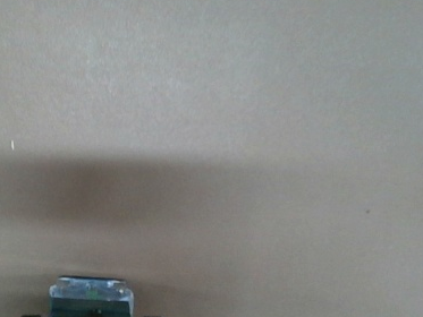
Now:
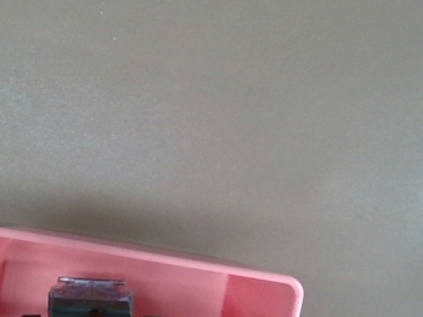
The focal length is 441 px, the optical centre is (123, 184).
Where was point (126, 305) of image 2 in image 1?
moved
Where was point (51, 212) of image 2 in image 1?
out of view
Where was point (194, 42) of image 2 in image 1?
out of view
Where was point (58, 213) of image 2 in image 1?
out of view
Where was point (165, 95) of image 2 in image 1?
out of view
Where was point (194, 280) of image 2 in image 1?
out of view
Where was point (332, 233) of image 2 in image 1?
out of view
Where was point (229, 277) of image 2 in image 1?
out of view
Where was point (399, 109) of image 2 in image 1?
out of view
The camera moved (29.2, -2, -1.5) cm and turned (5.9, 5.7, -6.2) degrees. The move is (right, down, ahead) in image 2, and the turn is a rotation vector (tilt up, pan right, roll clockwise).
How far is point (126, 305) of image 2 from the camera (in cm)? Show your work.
Match in image 1: it moved, so can't triangulate
Depth ≈ 17.9 cm
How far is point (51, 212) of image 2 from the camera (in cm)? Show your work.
Match in image 1: out of view, so can't triangulate
Depth ≈ 24.5 cm
